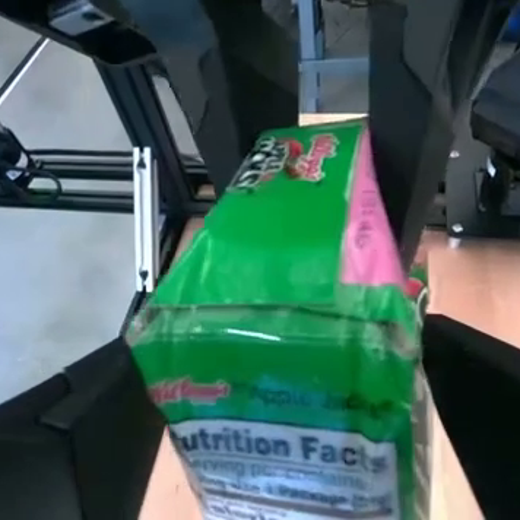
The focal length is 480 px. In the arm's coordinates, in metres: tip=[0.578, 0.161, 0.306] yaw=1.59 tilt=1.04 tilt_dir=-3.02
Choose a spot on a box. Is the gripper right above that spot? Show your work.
Box: pixel (285, 310)
Going straight down, the gripper lands at: (306, 334)
Gap right in the image ≈ 0.001 m
Gap up in the image ≈ -0.021 m (measured parallel to the ground, though from here the point appears above the landing spot)
Image right, in the arm's axes = (cos(yaw), sin(yaw)) = (cos(1.59), sin(1.59)) = (-0.019, 1.000)
Image up, in the arm's axes = (-sin(yaw), cos(yaw)) = (-1.000, -0.019)
Move = gap right × image right + gap up × image up = 0.001 × (-0.019, 1.000) + (-0.021) × (-1.000, -0.019) = (0.021, 0.001) m
New position = tip + move = (0.578, 0.161) + (0.021, 0.001) = (0.599, 0.162) m
Length of the move = √(0.021² + 0.001²) = 0.021 m
Lined up (within 0.02 m)? 0.021 ≥ 0.02, so no
